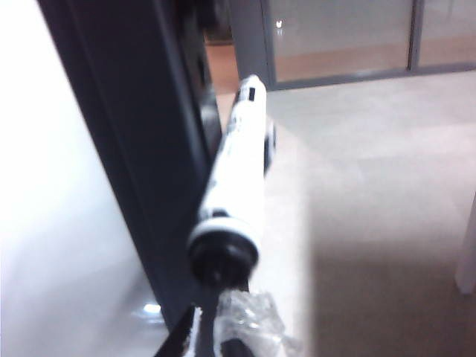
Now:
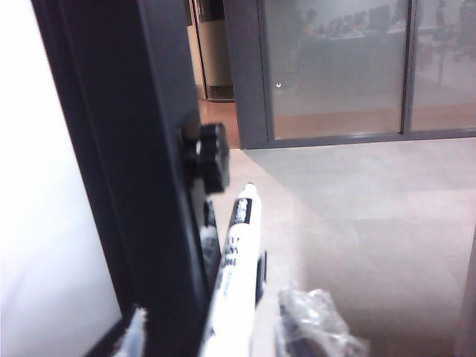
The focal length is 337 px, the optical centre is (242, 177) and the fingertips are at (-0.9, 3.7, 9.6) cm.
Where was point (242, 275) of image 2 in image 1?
[249, 139]
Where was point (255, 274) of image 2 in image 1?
[262, 148]
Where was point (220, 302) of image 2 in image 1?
[223, 159]
